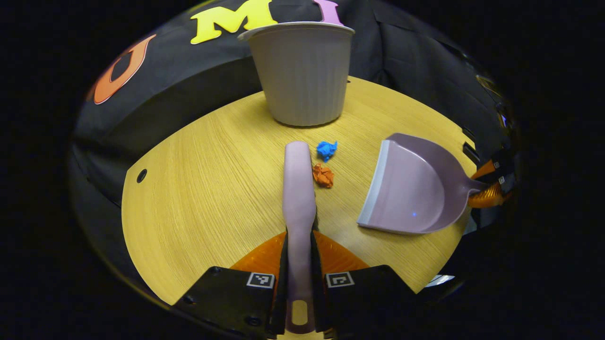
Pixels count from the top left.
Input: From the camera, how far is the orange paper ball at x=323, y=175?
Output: Its depth is about 7.7 inches.
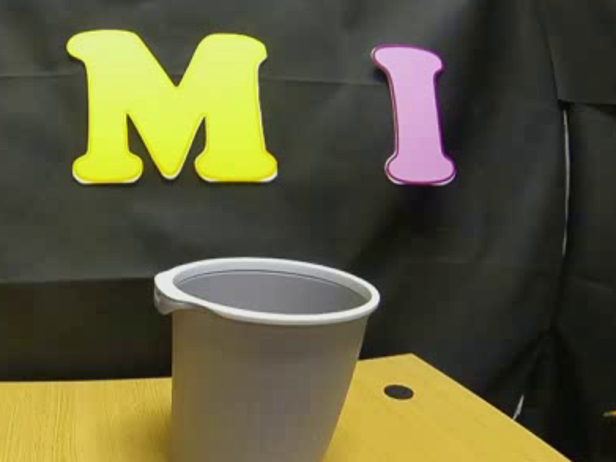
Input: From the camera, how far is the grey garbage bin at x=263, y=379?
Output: Its depth is about 15.4 inches.
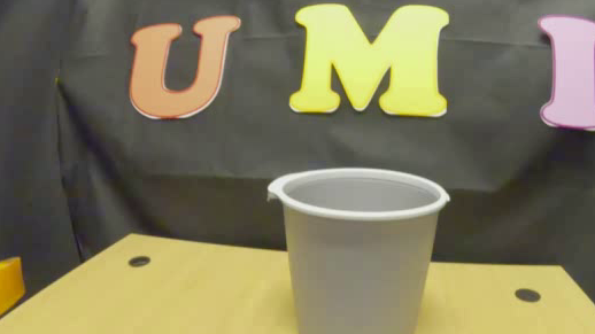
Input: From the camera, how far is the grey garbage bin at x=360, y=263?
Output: Its depth is about 15.0 inches.
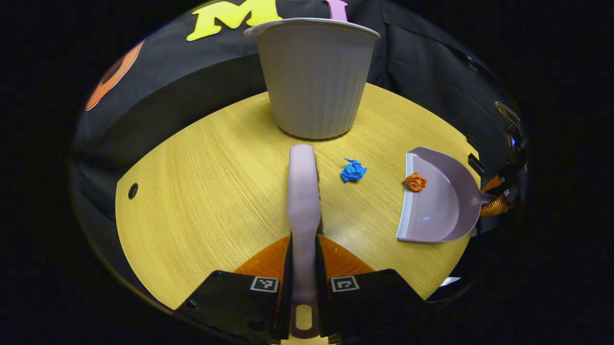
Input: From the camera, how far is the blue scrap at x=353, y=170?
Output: Its depth is about 7.9 inches.
